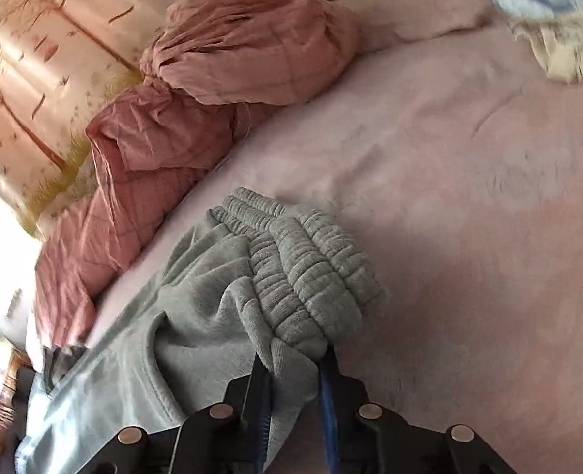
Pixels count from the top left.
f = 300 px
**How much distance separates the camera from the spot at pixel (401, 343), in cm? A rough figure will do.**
Maybe 14 cm.

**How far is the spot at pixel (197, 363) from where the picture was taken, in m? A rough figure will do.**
Estimated at 0.15 m.

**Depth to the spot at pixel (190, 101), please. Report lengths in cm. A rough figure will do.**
Its depth is about 54 cm.

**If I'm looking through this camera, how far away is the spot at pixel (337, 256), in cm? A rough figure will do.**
Approximately 14 cm.

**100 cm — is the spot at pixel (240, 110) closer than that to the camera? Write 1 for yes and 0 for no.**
1

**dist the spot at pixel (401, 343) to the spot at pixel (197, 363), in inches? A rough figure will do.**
Best guess: 4 in.

